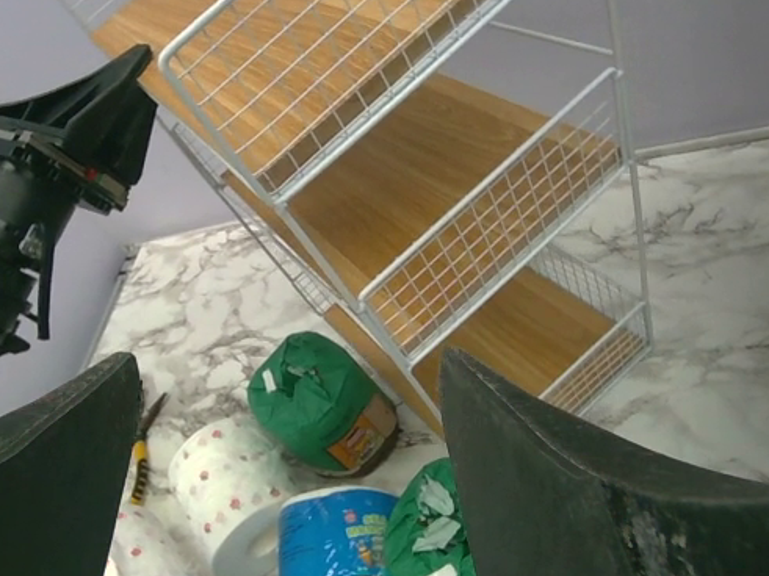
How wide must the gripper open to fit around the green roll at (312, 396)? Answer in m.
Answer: 0.098 m
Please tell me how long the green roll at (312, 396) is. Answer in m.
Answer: 0.143 m
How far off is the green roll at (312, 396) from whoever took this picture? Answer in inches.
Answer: 21.4 in
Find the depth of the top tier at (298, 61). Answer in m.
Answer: 0.277 m
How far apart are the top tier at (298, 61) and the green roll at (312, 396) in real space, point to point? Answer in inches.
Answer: 13.1 in
